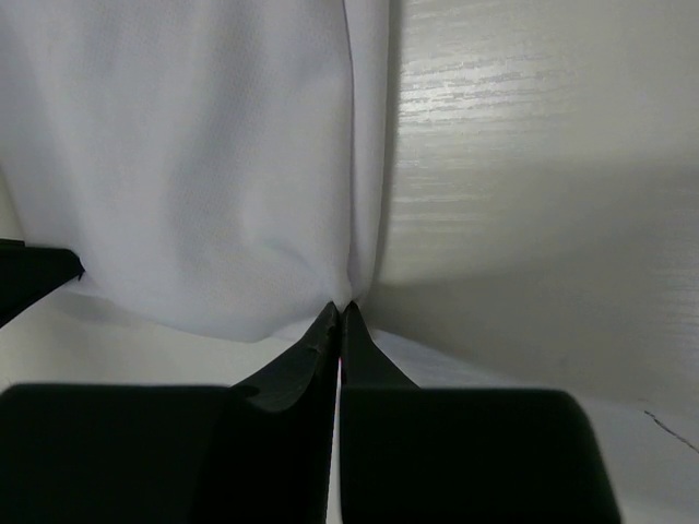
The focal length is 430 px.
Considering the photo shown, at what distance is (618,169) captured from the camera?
0.100 meters

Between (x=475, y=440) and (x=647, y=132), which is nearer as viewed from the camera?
(x=475, y=440)

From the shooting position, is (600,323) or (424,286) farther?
(424,286)

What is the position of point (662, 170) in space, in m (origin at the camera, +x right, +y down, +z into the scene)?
(0.069, -0.020, 0.096)

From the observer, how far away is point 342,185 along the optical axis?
5.18 inches

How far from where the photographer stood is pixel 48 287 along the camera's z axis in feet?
0.697

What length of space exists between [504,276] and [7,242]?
234 mm

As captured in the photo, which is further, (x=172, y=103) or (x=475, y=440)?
(x=172, y=103)

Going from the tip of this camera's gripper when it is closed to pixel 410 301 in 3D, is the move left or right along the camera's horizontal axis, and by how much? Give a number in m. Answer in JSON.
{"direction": "right", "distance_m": 0.022}

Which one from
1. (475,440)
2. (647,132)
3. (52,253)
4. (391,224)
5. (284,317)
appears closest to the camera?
(475,440)

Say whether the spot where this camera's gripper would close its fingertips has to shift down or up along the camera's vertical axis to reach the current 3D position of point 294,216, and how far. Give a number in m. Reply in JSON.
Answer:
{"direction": "up", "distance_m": 0.033}

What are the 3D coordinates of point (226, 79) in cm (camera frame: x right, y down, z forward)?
(-4.2, -5.7, 13.6)

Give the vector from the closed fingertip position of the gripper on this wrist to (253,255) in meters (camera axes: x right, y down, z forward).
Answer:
(-0.033, -0.020, 0.008)

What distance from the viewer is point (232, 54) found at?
5.18 inches

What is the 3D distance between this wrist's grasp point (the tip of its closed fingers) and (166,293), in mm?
82

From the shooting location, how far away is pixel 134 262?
18.4cm

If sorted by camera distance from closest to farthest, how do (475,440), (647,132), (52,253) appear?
(475,440) → (647,132) → (52,253)

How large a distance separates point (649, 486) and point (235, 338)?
15.2 centimetres

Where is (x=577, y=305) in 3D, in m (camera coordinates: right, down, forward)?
(0.059, 0.013, 0.115)

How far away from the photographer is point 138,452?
0.101ft

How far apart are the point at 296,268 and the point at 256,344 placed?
0.050 metres

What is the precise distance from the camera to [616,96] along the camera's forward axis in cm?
9.5

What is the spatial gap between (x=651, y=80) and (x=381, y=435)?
100 mm

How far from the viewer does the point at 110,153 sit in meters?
0.173

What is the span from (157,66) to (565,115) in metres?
0.133

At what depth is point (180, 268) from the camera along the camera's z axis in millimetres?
171

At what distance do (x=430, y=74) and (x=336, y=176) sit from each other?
0.039 meters
